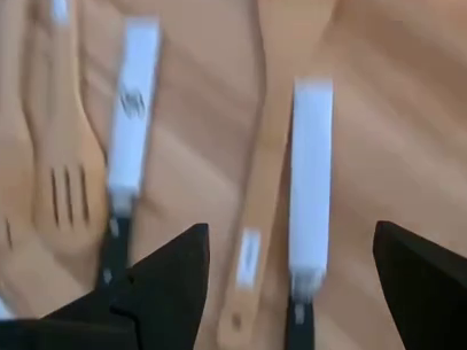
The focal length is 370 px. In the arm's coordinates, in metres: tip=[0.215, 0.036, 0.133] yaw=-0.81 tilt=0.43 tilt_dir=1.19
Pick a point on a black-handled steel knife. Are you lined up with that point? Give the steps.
Black-handled steel knife: at (310, 184)
Going straight down, the gripper lands at: (319, 205)
Gap right in the image ≈ -0.006 m
Gap up in the image ≈ 0.014 m
Image right, in the arm's axes = (cos(yaw), sin(yaw)) = (cos(-0.81), sin(-0.81)) = (0.689, -0.724)
Image up, in the arm's axes = (-sin(yaw), cos(yaw)) = (0.724, 0.689)
Move = gap right × image right + gap up × image up = -0.006 × (0.689, -0.724) + 0.014 × (0.724, 0.689) = (0.006, 0.014) m
Goal = tip + move = (0.215, 0.036) + (0.006, 0.014) = (0.221, 0.050) m
Length of the move = √(0.006² + 0.014²) = 0.015 m
Lined up (within 0.02 m)? 0.015 < 0.02, so yes
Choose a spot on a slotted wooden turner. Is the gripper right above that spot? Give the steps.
Slotted wooden turner: at (67, 138)
Going straight down, the gripper lands at: (319, 205)
Gap right in the image ≈ -0.187 m
Gap up in the image ≈ 0.048 m
Image right, in the arm's axes = (cos(yaw), sin(yaw)) = (cos(-0.81), sin(-0.81)) = (0.689, -0.724)
Image up, in the arm's axes = (-sin(yaw), cos(yaw)) = (0.724, 0.689)
Move = gap right × image right + gap up × image up = -0.187 × (0.689, -0.724) + 0.048 × (0.724, 0.689) = (-0.094, 0.168) m
Goal = tip + move = (0.215, 0.036) + (-0.094, 0.168) = (0.121, 0.204) m
Length of the move = √((-0.094)² + 0.168²) = 0.193 m
Lined up (within 0.02 m)? 0.193 ≥ 0.02, so no
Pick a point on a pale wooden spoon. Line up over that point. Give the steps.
Pale wooden spoon: at (274, 115)
Going straight down, the gripper lands at: (319, 205)
Gap right in the image ≈ -0.031 m
Gap up in the image ≈ 0.063 m
Image right, in the arm's axes = (cos(yaw), sin(yaw)) = (cos(-0.81), sin(-0.81)) = (0.689, -0.724)
Image up, in the arm's axes = (-sin(yaw), cos(yaw)) = (0.724, 0.689)
Move = gap right × image right + gap up × image up = -0.031 × (0.689, -0.724) + 0.063 × (0.724, 0.689) = (0.024, 0.066) m
Goal = tip + move = (0.215, 0.036) + (0.024, 0.066) = (0.239, 0.102) m
Length of the move = √(0.024² + 0.066²) = 0.070 m
Lined up before the move (within 0.02 m)? 0.070 ≥ 0.02, so no
